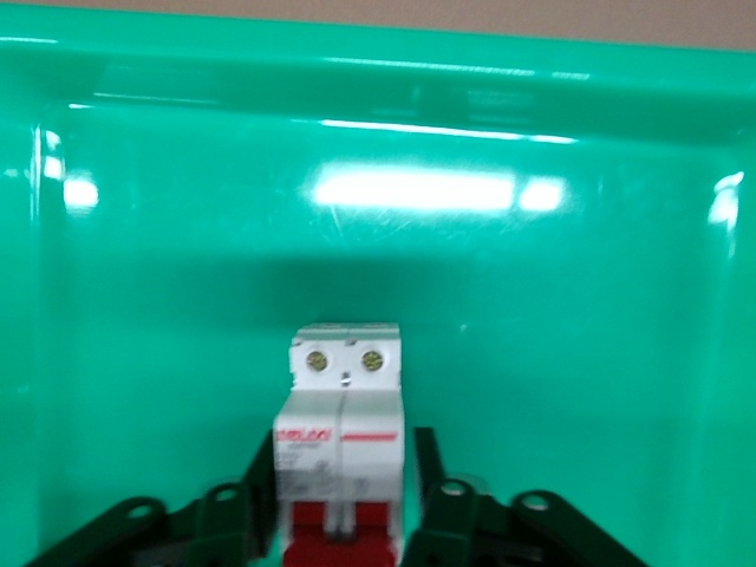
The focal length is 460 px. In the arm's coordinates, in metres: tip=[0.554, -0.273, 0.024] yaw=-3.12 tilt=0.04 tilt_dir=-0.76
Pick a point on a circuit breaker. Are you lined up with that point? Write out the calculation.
Circuit breaker: at (343, 436)
Where the gripper would land: (350, 451)
Gap right in the picture ~ 0.001 m
Gap up in the picture ~ 0.022 m
Picture right, in the arm's axes = (cos(yaw), sin(yaw)) = (cos(-3.12), sin(-3.12)) = (-1.000, -0.022)
Picture up, in the arm's axes = (-sin(yaw), cos(yaw)) = (0.022, -1.000)
Move = gap right * picture right + gap up * picture up = 0.001 * (-1.000, -0.022) + 0.022 * (0.022, -1.000) = (-0.001, -0.022) m
New position = tip + move = (0.554, -0.273) + (-0.001, -0.022) = (0.553, -0.295) m
Distance to move = sqrt((-0.001)**2 + (-0.022)**2) = 0.022 m
Lined up (within 0.02 m)? 0.022 >= 0.02, so no
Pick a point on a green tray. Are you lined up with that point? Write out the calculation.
Green tray: at (142, 295)
Where the gripper would land: (350, 451)
Gap right in the picture ~ -0.089 m
Gap up in the picture ~ 0.054 m
Picture right, in the arm's axes = (cos(yaw), sin(yaw)) = (cos(-3.12), sin(-3.12)) = (-1.000, -0.022)
Picture up, in the arm's axes = (-sin(yaw), cos(yaw)) = (0.022, -1.000)
Move = gap right * picture right + gap up * picture up = -0.089 * (-1.000, -0.022) + 0.054 * (0.022, -1.000) = (0.090, -0.052) m
New position = tip + move = (0.554, -0.273) + (0.090, -0.052) = (0.644, -0.325) m
Distance to move = sqrt(0.090**2 + (-0.052)**2) = 0.104 m
Lined up (within 0.02 m)? 0.104 >= 0.02, so no
